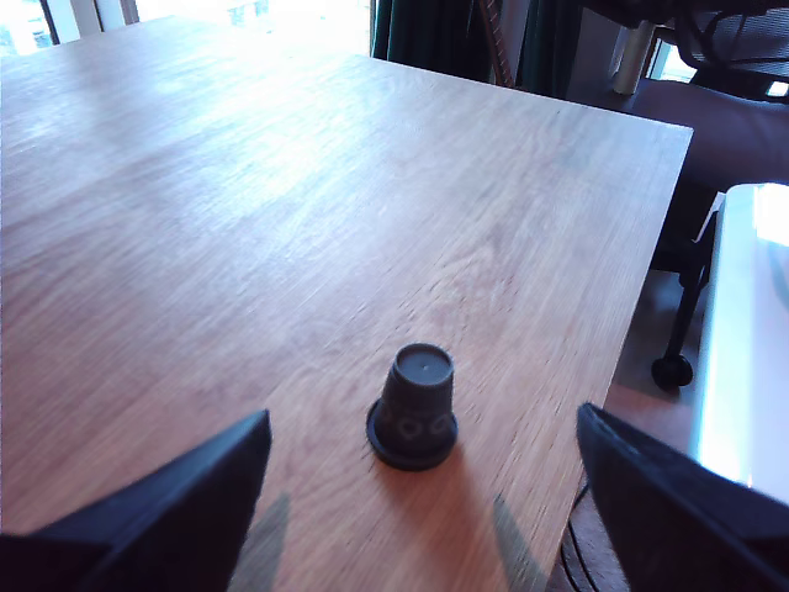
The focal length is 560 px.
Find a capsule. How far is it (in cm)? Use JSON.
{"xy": [414, 405], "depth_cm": 19.9}
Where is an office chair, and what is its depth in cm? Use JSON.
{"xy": [715, 111], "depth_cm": 107.0}
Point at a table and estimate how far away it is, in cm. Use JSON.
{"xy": [186, 186], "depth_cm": 37.1}
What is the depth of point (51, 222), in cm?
33.1
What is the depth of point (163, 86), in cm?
50.5
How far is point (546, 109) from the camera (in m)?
0.510
